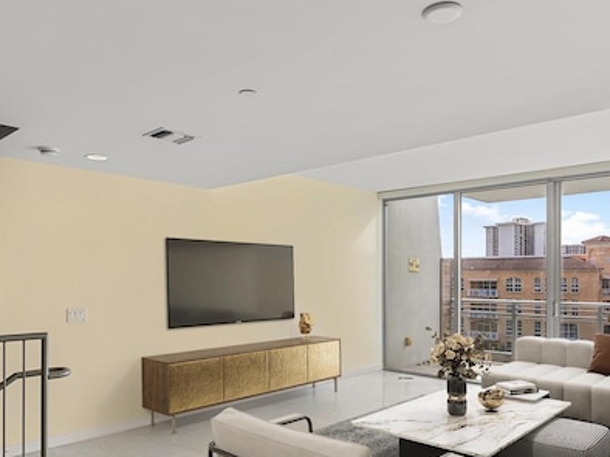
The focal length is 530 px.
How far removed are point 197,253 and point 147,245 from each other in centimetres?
56

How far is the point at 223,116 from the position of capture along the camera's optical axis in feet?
10.3

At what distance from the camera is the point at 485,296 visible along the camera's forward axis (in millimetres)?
6952

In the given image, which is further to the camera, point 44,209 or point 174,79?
point 44,209

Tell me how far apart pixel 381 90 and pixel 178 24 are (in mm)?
1165

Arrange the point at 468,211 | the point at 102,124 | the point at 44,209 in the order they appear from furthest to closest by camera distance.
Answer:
the point at 468,211
the point at 44,209
the point at 102,124

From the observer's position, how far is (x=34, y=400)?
402 cm

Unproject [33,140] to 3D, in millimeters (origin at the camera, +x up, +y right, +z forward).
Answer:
(598, -1864, 3574)

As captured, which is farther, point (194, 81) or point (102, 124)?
point (102, 124)

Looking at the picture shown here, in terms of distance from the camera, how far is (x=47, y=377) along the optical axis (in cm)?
298

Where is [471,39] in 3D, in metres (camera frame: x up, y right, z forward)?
(0.76, 0.67, 2.24)

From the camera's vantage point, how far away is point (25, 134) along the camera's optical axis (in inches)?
134

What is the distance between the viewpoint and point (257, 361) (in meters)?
5.21

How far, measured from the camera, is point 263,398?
5.77 meters

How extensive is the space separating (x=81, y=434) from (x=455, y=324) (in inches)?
192

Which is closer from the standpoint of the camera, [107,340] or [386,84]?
[386,84]

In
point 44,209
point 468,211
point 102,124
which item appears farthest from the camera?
point 468,211

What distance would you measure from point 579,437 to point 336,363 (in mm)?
3077

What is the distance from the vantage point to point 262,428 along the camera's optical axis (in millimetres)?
2178

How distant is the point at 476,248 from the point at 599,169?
5.49 feet

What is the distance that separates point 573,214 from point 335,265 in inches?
114

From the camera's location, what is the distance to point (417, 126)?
346cm

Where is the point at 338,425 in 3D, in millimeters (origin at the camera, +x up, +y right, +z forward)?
(-1836, 306, 4777)
